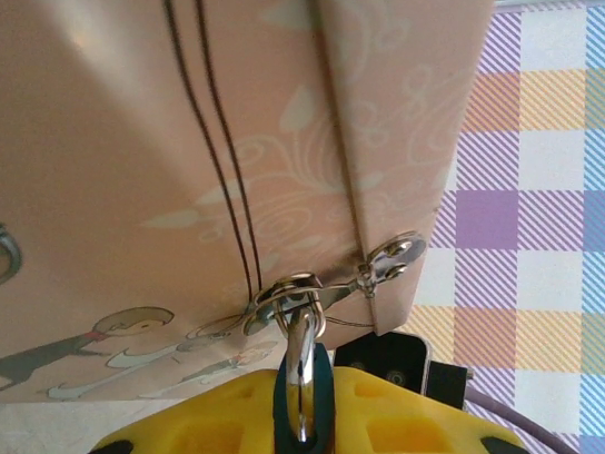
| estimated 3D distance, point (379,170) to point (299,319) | 0.03m |
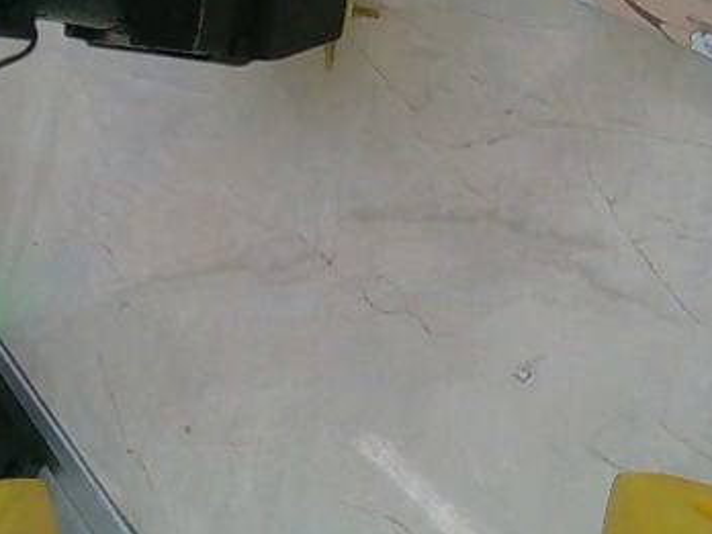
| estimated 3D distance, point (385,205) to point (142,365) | 0.14m |
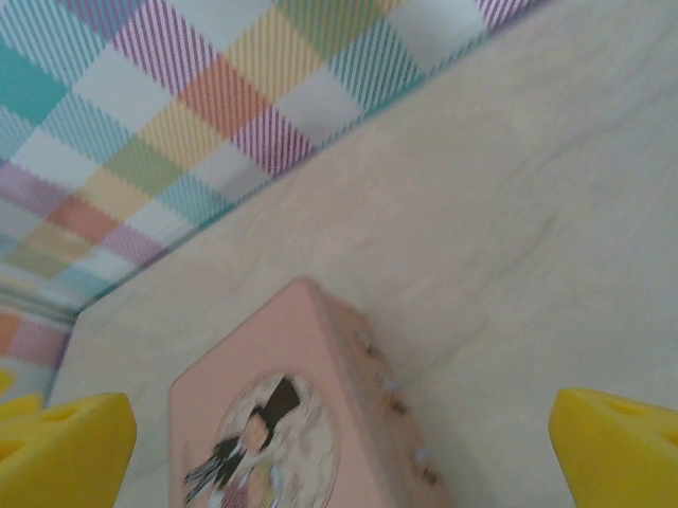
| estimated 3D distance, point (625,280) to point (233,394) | 0.29m |
